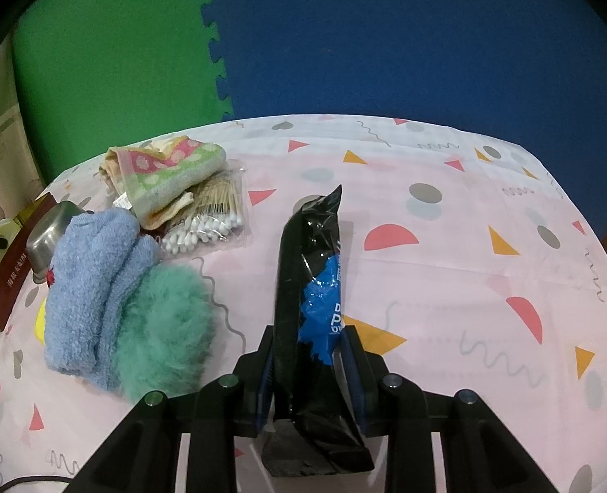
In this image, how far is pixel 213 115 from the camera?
15.71 inches

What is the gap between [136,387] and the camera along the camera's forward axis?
8.3cm

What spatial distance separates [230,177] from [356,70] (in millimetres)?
258

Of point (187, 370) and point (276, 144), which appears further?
point (276, 144)

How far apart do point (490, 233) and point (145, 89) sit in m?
0.59

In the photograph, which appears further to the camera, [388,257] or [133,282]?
[388,257]

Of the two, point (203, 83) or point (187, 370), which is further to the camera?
point (203, 83)

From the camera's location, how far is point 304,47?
29.5 centimetres

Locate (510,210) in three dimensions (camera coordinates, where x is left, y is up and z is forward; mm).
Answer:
(-201, 40, 185)

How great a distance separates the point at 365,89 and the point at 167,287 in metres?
0.37

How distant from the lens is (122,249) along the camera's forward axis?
11.9cm

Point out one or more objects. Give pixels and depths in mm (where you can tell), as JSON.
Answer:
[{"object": "blue fluffy sock", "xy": [92, 286]}, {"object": "folded flowered towel", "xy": [166, 175], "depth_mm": 182}]

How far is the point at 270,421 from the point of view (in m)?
0.07

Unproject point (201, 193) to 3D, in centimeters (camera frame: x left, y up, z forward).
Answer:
(8.5, 4.6, 19.8)

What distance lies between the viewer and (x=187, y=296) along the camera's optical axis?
11.9 centimetres

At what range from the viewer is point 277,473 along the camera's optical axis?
0.07 metres

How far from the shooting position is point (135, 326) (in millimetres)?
105

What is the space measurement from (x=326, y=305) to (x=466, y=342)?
82 mm
